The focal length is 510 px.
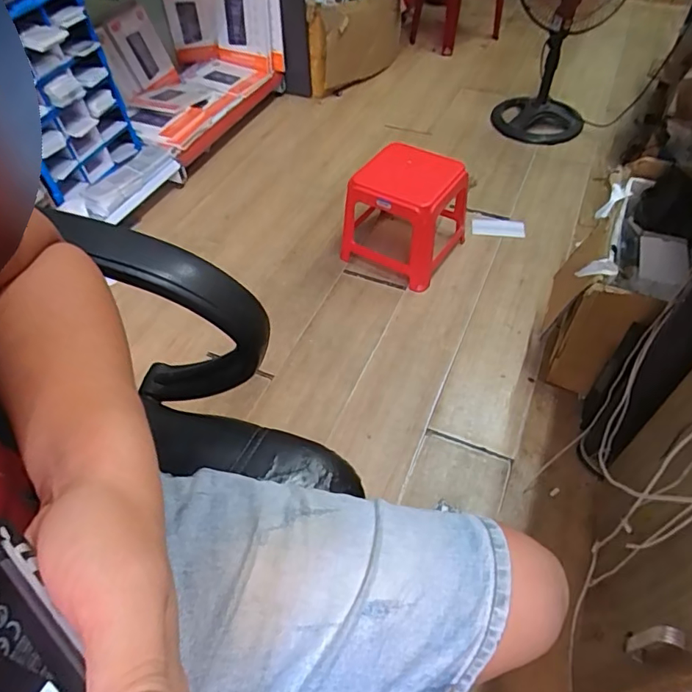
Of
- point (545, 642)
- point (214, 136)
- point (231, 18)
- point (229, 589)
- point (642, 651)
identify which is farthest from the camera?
point (231, 18)

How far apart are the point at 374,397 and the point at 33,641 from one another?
0.982 meters

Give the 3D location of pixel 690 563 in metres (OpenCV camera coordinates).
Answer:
(0.360, 0.228, 0.532)

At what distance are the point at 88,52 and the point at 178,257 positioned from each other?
4.067 feet

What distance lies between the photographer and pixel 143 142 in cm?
160.3

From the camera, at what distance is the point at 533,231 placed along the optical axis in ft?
4.746

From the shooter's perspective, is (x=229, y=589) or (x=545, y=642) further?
(x=545, y=642)

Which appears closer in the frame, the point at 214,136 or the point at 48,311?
the point at 48,311

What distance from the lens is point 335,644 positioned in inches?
14.03

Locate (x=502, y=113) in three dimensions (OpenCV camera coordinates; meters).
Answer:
(0.552, -0.819, 1.790)

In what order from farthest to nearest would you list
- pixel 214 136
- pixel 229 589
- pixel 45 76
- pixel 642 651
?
pixel 214 136 > pixel 45 76 > pixel 642 651 > pixel 229 589

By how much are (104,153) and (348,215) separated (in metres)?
0.804

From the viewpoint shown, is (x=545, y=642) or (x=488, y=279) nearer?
(x=545, y=642)

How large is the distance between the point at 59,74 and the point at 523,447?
1.482 m

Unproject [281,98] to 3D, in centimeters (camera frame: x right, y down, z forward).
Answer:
(-25.4, -98.1, 201.2)

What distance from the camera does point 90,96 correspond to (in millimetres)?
1376

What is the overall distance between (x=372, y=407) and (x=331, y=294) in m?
0.363

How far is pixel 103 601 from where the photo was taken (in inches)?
6.34

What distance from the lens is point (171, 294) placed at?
0.459 metres

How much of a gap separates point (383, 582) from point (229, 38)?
215.8 cm

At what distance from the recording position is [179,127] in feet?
5.439

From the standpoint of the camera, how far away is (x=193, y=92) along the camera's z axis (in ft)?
5.996

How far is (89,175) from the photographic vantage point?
4.721ft
